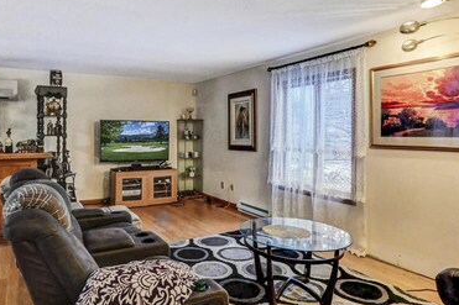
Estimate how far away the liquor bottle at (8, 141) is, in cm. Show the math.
Endpoints: (7, 128), (9, 153)
Actual size ≈ 31.6 cm
Size in pixels = √((9 - 7)² + (153 - 128)²) = 25 px
Focal length ≈ 320 px
Distance = focal length × actual size / size in pixels = 320 × 31.6 / 25 = 404.5 cm
